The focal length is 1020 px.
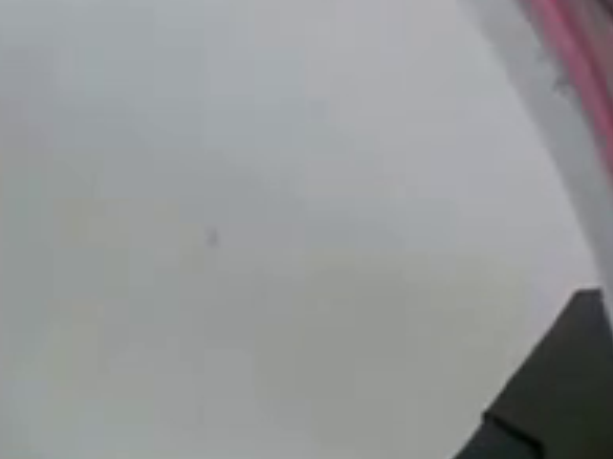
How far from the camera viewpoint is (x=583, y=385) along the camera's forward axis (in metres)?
0.078

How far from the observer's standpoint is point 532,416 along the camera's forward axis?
73mm

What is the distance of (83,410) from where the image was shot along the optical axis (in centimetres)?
14.6

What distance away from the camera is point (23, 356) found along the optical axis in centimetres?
14.7

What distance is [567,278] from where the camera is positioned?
0.343ft

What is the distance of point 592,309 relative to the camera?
0.307 feet
